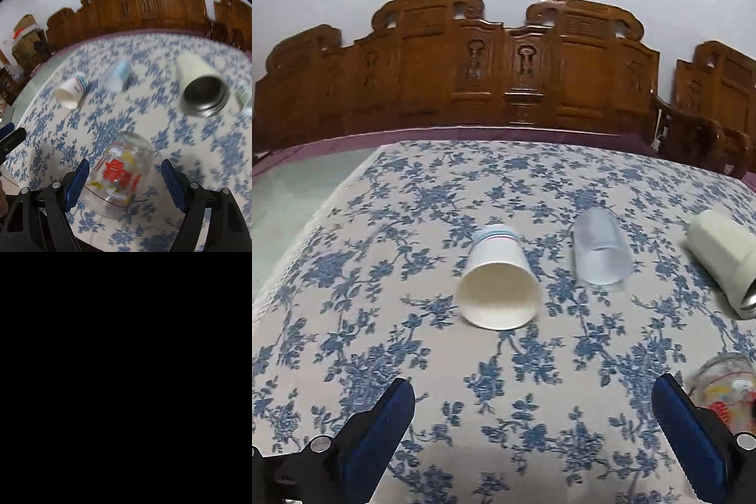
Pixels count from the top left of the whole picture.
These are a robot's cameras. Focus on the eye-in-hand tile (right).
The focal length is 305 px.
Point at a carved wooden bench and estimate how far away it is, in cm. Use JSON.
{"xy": [455, 72], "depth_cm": 101.8}
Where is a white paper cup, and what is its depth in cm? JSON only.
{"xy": [498, 285], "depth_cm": 24.2}
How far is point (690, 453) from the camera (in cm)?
7.9
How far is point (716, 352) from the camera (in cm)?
26.6
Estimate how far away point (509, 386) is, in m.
0.23
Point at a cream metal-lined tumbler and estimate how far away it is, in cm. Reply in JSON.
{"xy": [735, 265], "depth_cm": 28.0}
